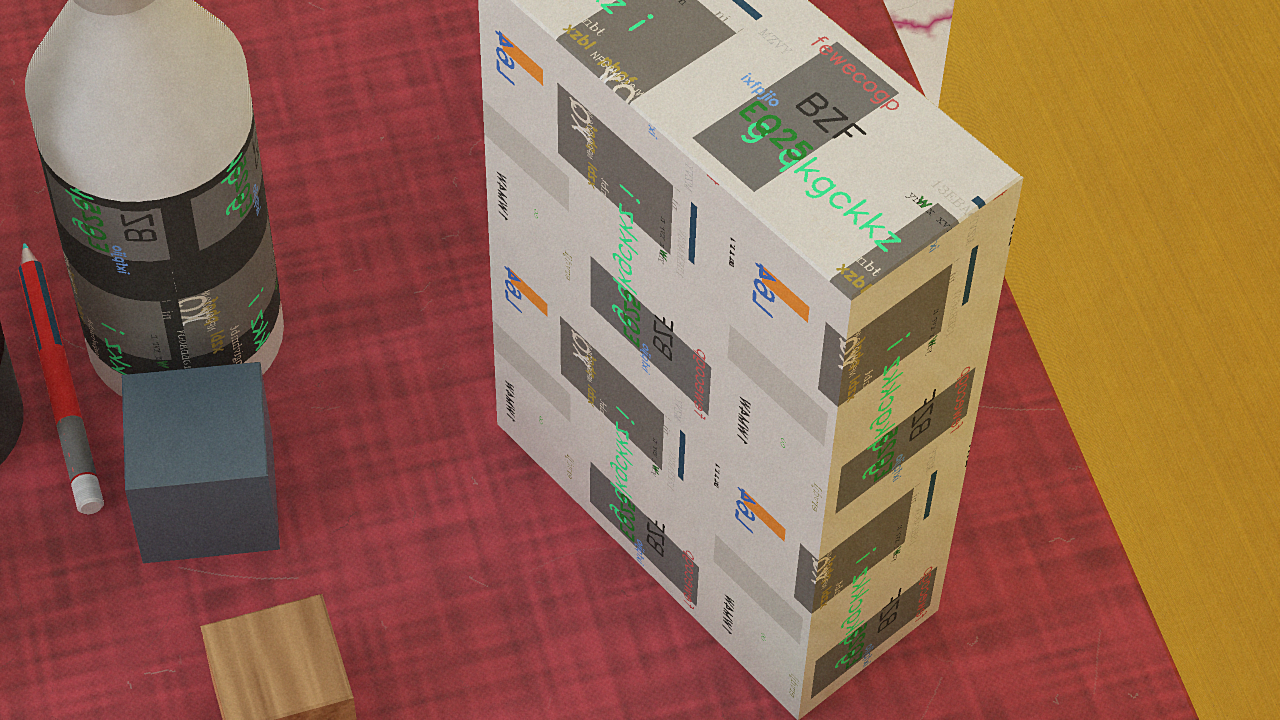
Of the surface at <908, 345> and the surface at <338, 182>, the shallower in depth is the surface at <908, 345>.
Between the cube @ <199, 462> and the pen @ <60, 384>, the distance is 9 centimetres.
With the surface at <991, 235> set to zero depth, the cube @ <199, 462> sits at 14 centimetres.
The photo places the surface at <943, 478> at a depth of 84 centimetres.
